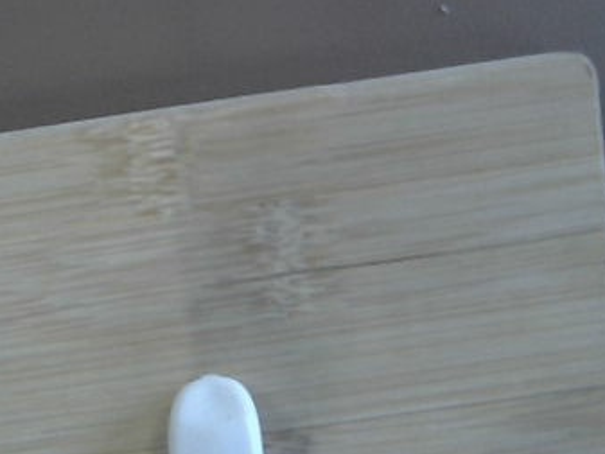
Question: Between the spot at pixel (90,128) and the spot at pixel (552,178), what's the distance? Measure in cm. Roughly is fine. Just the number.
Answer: 9

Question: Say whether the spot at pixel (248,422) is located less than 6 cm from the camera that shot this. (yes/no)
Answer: No.

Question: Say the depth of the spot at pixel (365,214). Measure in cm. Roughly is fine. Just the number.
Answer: 16

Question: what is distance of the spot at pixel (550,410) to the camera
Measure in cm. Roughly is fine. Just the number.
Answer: 17

